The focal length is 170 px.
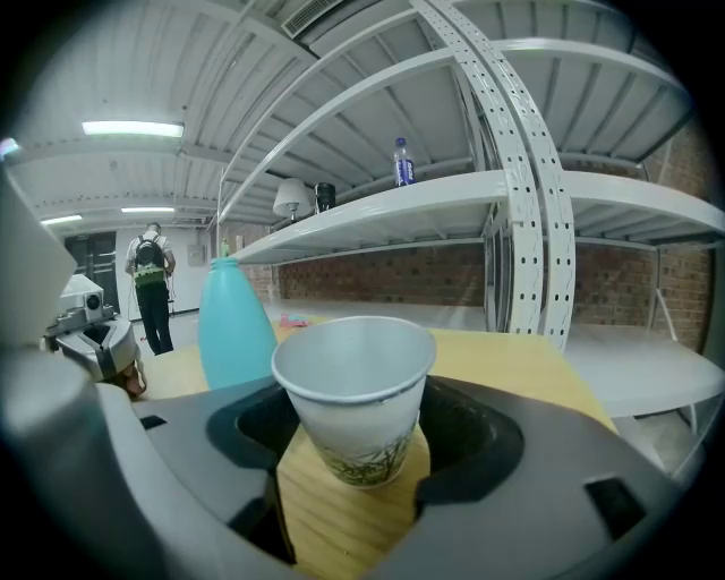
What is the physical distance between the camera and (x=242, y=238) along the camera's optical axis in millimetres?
1104

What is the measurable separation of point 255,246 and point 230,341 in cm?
79.0

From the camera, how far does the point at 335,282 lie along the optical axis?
136.5 centimetres

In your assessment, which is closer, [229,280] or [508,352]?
[229,280]

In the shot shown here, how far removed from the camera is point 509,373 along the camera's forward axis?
0.15m

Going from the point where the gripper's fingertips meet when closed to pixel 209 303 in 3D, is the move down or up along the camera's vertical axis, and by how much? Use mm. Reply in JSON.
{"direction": "up", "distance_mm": 44}

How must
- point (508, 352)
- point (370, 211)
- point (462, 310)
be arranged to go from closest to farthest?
point (508, 352)
point (370, 211)
point (462, 310)

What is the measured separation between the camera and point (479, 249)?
0.76 meters

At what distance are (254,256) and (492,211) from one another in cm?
108.5

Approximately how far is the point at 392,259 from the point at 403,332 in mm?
1007

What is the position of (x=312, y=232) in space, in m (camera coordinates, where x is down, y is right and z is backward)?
(-0.181, -0.139, -0.497)

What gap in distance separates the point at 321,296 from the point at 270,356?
1.37 metres

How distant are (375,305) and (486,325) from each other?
24.34 inches

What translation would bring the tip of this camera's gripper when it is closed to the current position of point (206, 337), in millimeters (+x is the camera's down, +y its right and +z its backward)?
(-16, -118, -6)

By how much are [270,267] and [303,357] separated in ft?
6.71

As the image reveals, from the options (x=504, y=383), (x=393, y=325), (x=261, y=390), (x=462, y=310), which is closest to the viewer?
(x=261, y=390)

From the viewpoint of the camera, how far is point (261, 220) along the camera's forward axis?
4.885 feet

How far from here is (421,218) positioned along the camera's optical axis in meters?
0.43

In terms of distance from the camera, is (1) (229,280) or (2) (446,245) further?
(2) (446,245)

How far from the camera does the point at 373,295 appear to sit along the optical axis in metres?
1.17

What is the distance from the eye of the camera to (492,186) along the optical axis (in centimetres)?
22.0

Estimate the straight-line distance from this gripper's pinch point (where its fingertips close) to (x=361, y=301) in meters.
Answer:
1.10

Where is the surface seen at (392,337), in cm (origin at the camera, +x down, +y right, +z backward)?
(2.6, 2.0, -9.6)

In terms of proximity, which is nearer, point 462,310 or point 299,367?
point 299,367

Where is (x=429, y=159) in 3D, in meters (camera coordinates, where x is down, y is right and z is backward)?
(-0.692, 0.374, -0.719)

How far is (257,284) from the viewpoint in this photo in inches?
88.63

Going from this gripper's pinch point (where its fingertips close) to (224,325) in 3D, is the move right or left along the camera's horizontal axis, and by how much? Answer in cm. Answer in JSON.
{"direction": "left", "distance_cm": 10.2}
